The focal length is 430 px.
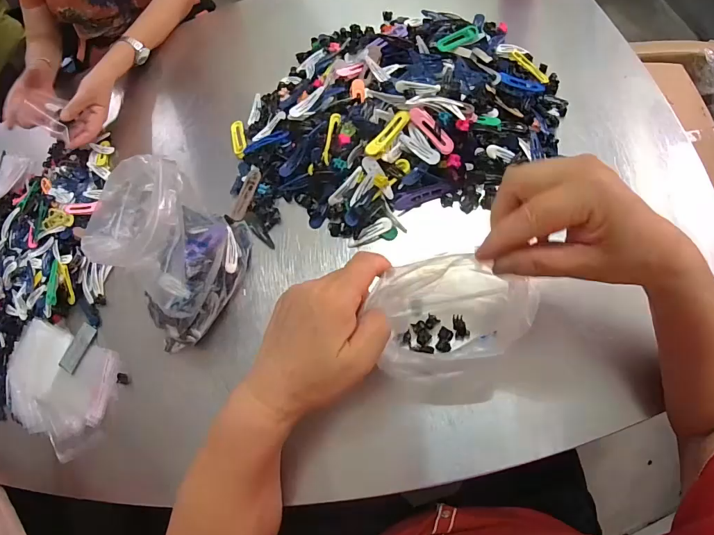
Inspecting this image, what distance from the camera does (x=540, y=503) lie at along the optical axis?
479 millimetres

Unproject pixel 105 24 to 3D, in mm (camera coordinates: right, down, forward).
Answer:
(-491, -469, 625)

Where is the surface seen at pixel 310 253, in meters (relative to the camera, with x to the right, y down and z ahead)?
(-0.045, -0.013, 0.414)

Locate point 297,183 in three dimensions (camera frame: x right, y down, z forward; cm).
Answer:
(-6.0, -8.5, 42.7)

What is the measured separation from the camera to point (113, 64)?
1.582 feet

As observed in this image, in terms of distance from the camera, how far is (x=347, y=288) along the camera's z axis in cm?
28.5

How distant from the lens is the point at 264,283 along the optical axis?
414mm

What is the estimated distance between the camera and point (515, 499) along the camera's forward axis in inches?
19.30

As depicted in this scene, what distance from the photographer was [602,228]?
204mm

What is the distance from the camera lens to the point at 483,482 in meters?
0.50

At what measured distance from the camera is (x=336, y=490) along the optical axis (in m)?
0.39

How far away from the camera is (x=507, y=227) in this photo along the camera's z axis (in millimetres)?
226
